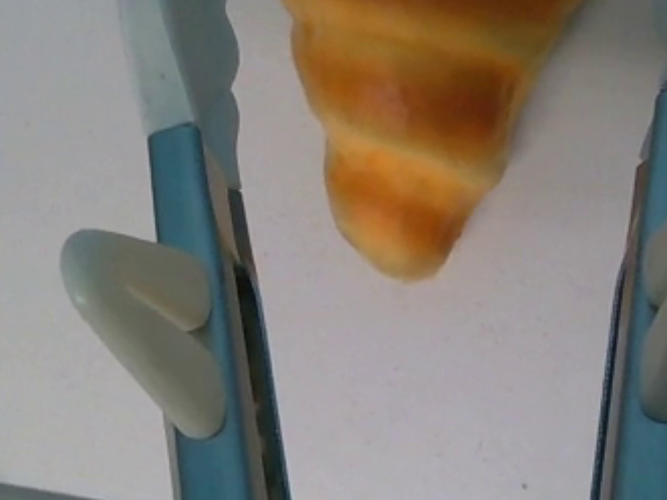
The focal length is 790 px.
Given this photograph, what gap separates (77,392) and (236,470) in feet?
0.58

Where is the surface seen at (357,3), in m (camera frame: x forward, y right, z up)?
(0.146, 0.005, 0.044)

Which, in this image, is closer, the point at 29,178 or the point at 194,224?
the point at 194,224

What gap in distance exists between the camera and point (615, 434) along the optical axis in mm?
71

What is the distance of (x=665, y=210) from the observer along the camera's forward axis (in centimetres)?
7.8

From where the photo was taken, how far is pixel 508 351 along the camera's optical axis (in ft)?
0.64

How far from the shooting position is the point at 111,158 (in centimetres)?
22.9

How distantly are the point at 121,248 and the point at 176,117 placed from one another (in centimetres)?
2.2

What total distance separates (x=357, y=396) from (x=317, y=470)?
25 mm

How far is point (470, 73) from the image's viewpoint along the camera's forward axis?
150mm

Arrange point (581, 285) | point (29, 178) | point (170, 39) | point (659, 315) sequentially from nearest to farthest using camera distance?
point (659, 315) → point (170, 39) → point (581, 285) → point (29, 178)

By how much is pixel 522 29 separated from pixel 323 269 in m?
0.09

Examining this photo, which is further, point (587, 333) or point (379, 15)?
point (587, 333)

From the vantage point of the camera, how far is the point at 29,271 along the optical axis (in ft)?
0.79

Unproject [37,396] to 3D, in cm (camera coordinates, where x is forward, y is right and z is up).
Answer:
(24.4, -8.8, -4.4)

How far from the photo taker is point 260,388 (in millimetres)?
81

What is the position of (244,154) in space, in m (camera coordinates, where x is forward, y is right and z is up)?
(0.215, -0.023, 0.025)

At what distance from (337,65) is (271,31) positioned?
0.205ft

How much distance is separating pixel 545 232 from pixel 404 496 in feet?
0.26

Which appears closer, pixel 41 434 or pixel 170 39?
pixel 170 39

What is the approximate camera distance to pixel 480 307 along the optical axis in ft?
0.65

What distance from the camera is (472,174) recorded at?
0.523 ft

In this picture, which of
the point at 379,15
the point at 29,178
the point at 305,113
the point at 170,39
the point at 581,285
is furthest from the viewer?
the point at 29,178
